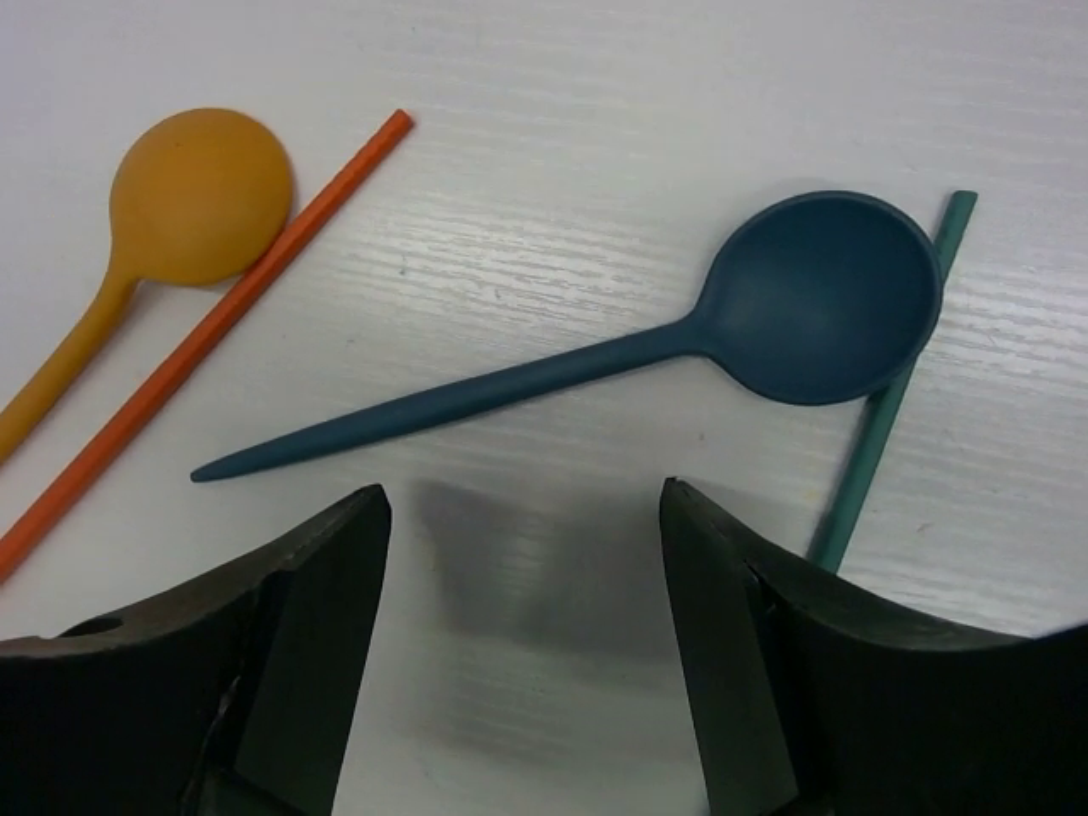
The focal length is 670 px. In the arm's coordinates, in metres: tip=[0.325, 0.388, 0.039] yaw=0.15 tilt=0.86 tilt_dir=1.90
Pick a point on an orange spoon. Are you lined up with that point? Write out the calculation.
Orange spoon: pixel (201, 191)
Where the gripper would land if it went straight down: (530, 495)
Error right in the picture ~ -0.070 m
Error up in the picture ~ 0.070 m
Picture right, in the arm's axes = (cos(yaw), sin(yaw)) = (cos(0.15), sin(0.15)) = (0.989, 0.149)
Picture up, in the arm's axes = (-sin(yaw), cos(yaw)) = (-0.149, 0.989)
Move = error right * picture right + error up * picture up = -0.070 * (0.989, 0.149) + 0.070 * (-0.149, 0.989) = (-0.080, 0.059) m
New position = tip + move = (0.325, 0.388) + (-0.080, 0.059) = (0.245, 0.447) m
Distance to move = sqrt((-0.080)**2 + 0.059**2) = 0.099 m
Lined up (within 0.02 m)? 0.099 >= 0.02, so no
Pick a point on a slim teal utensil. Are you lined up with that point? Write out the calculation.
Slim teal utensil: pixel (837, 527)
Where the gripper would land if it went straight down: (530, 495)
Error right in the picture ~ 0.067 m
Error up in the picture ~ -0.005 m
Picture right, in the arm's axes = (cos(yaw), sin(yaw)) = (cos(0.15), sin(0.15)) = (0.989, 0.149)
Picture up, in the arm's axes = (-sin(yaw), cos(yaw)) = (-0.149, 0.989)
Move = error right * picture right + error up * picture up = 0.067 * (0.989, 0.149) + (-0.005) * (-0.149, 0.989) = (0.067, 0.005) m
New position = tip + move = (0.325, 0.388) + (0.067, 0.005) = (0.392, 0.393) m
Distance to move = sqrt(0.067**2 + 0.005**2) = 0.067 m
Lined up (within 0.02 m)? 0.067 >= 0.02, so no
